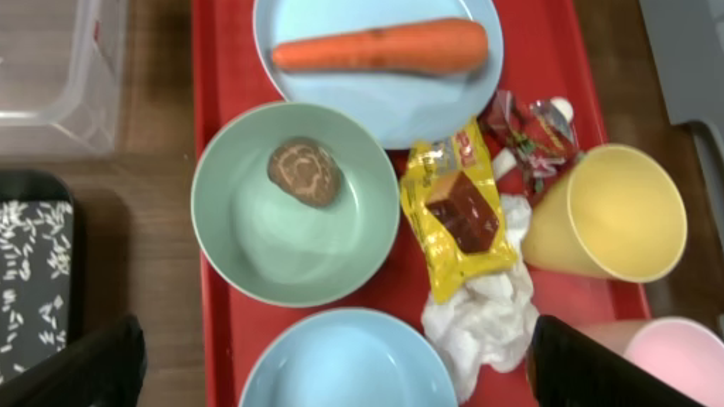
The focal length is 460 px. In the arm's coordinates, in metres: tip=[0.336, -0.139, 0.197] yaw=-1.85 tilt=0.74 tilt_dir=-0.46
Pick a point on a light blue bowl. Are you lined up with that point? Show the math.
Light blue bowl: at (348, 373)
Going straight down, the gripper lands at: (285, 315)
Gap right in the picture ≈ 0.040 m
Gap up in the picture ≈ -0.034 m
Picture right, in the arm's axes = (cos(yaw), sin(yaw)) = (cos(-1.85), sin(-1.85)) = (-0.276, -0.961)
Picture up, in the arm's axes = (-sin(yaw), cos(yaw)) = (0.961, -0.276)
Move = gap right * picture right + gap up * picture up = 0.040 * (-0.276, -0.961) + (-0.034) * (0.961, -0.276) = (-0.044, -0.029) m
Target = tip + move = (0.336, -0.139) + (-0.044, -0.029) = (0.292, -0.168) m
Length of the move = sqrt((-0.044)^2 + (-0.029)^2) = 0.053 m
Lined up (within 0.02 m)? 0.053 >= 0.02, so no
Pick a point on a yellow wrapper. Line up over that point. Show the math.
Yellow wrapper: at (448, 156)
Going straight down, the gripper lands at: (285, 315)
Gap right in the picture ≈ 0.089 m
Gap up in the picture ≈ 0.094 m
Picture right, in the arm's axes = (cos(yaw), sin(yaw)) = (cos(-1.85), sin(-1.85)) = (-0.276, -0.961)
Picture up, in the arm's axes = (-sin(yaw), cos(yaw)) = (0.961, -0.276)
Move = gap right * picture right + gap up * picture up = 0.089 * (-0.276, -0.961) + 0.094 * (0.961, -0.276) = (0.066, -0.111) m
Target = tip + move = (0.336, -0.139) + (0.066, -0.111) = (0.402, -0.250) m
Length of the move = sqrt(0.066^2 + (-0.111)^2) = 0.129 m
Lined up already (within 0.02 m)? 0.129 >= 0.02, so no
